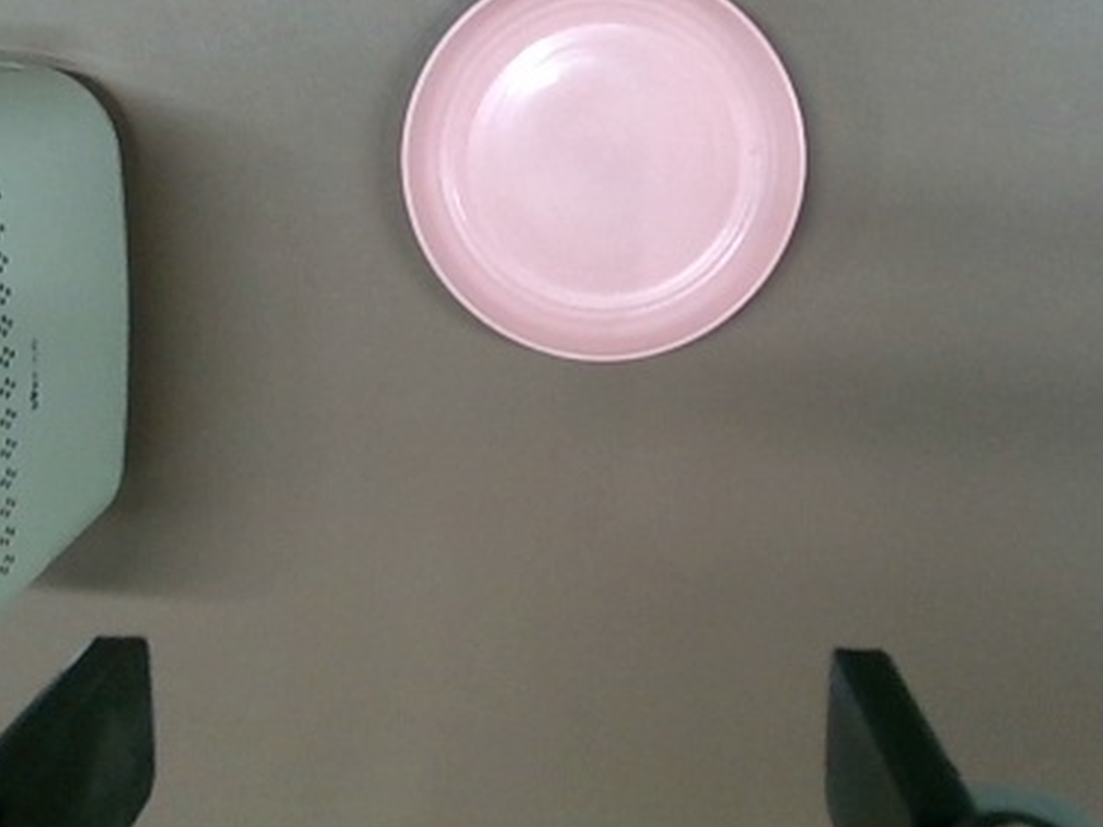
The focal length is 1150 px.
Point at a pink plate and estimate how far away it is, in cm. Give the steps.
Position in the image: (603, 158)
Edges: (401, 160), (805, 160)
Size in the image = 805 - 401 = 404 px
Real size ≈ 20.2 cm
Depth = focal length × real size / size in the image = 1150 × 20.2 / 404 = 57.5 cm
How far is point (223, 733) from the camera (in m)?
0.66
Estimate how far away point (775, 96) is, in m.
0.57
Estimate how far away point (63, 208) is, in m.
0.51
